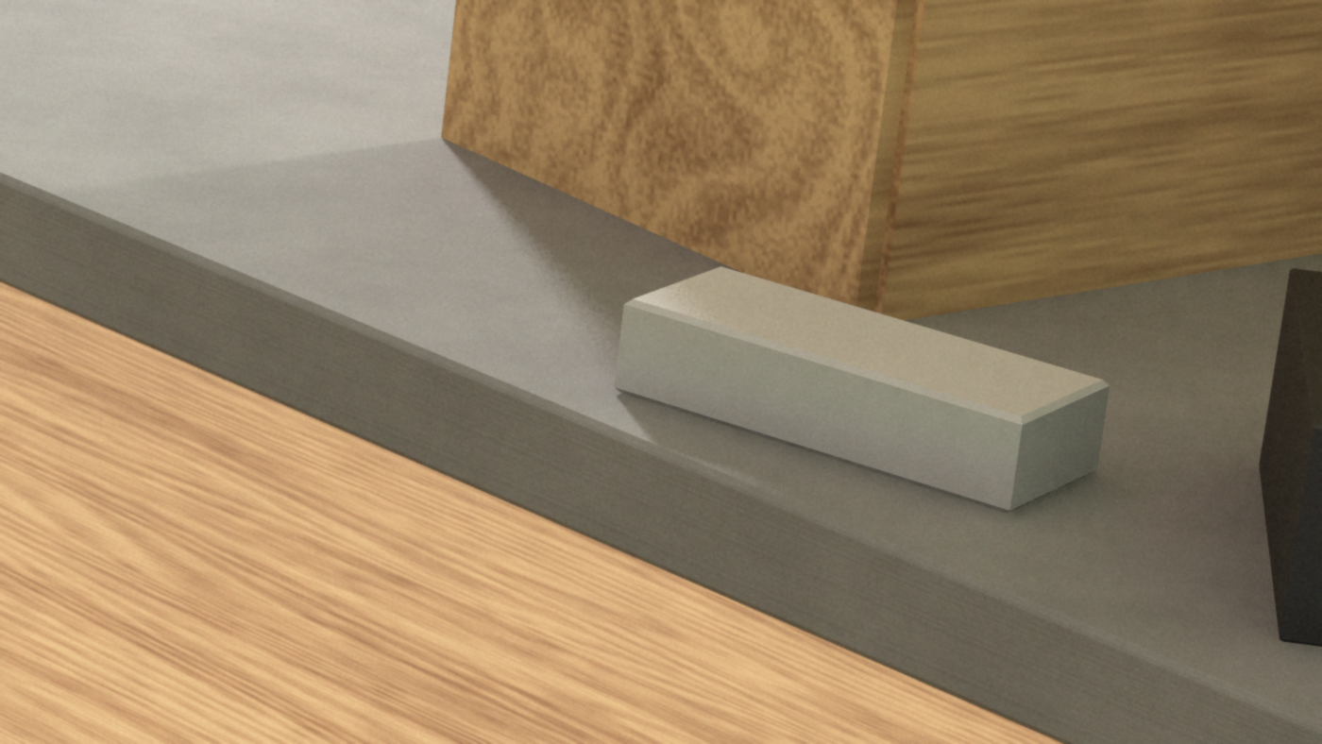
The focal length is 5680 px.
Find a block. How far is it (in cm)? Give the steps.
Location: (862, 388)
Opposite edges: (622, 318), (1098, 459)
Size in pixels = sqrt((1098 - 622)^2 + (459 - 318)^2) = 496 px
Physical size ≈ 12.1 cm
Depth = focal length * physical size / size in pixels = 5680 * 12.1 / 496 = 138.6 cm
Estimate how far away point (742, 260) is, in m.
1.499
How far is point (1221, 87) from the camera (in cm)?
153.1
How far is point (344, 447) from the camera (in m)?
3.773
